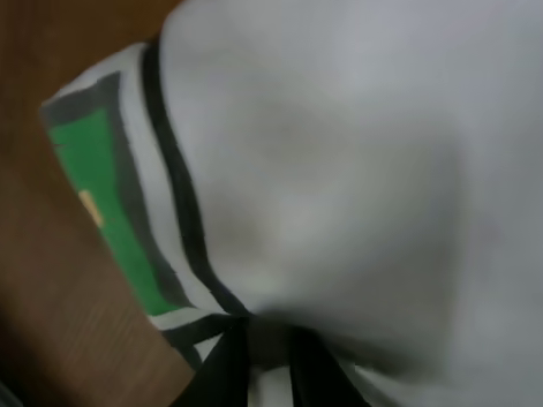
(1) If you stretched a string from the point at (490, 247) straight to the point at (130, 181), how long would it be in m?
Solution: 0.097m
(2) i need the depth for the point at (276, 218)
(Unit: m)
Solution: 0.101m
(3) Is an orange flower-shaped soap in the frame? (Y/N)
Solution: N
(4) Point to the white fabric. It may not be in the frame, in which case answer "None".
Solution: (375, 170)
